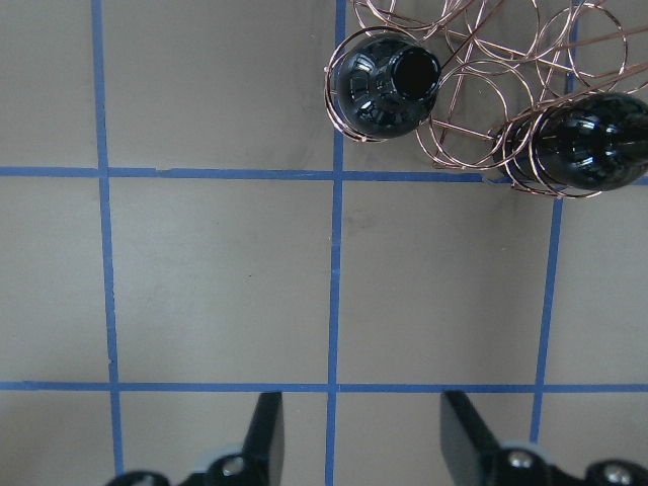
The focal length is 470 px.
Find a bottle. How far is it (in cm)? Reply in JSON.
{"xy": [388, 76], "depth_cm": 24.1}
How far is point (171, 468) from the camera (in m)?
0.547
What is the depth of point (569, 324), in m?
0.528
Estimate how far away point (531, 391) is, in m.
0.540
